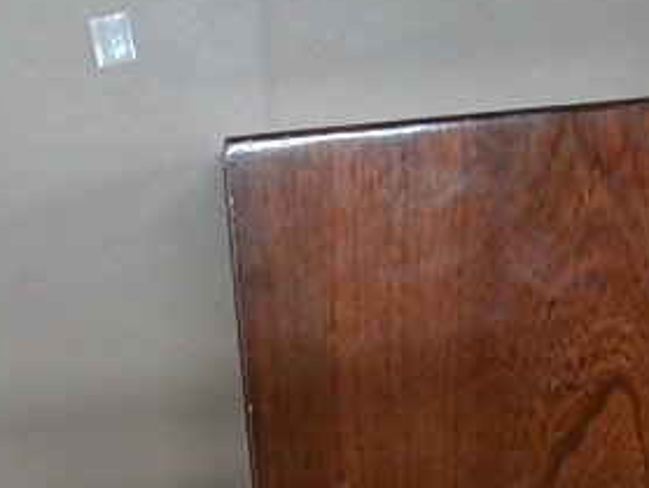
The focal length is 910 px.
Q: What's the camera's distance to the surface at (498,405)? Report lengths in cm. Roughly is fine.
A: ~39 cm
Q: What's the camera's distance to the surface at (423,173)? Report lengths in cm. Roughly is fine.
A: ~38 cm
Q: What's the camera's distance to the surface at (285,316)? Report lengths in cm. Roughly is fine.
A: ~38 cm
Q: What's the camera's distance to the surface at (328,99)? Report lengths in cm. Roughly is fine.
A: ~58 cm
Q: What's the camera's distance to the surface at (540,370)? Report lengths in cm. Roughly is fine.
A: ~39 cm
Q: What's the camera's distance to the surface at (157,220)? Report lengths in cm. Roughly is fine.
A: ~57 cm
